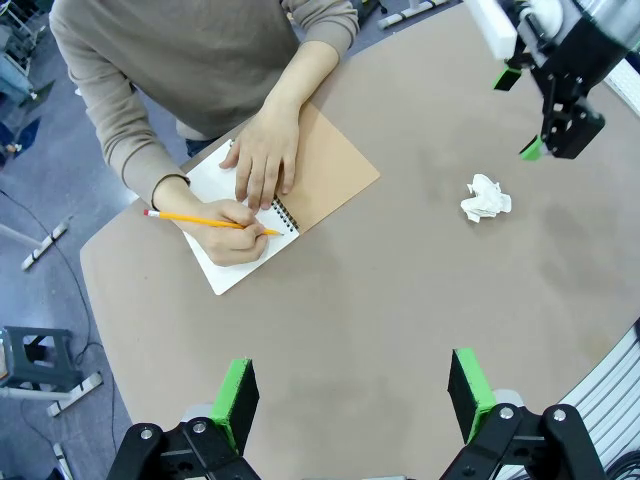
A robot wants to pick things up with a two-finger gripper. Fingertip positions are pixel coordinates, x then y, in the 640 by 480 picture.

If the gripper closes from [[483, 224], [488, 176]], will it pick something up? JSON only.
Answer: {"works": true}

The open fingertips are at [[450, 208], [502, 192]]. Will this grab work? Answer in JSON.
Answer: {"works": false, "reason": "slips"}

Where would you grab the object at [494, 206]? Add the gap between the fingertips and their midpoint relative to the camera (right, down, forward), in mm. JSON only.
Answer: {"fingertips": [[474, 229], [480, 171]], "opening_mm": 84, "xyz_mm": [202, -58, 431]}

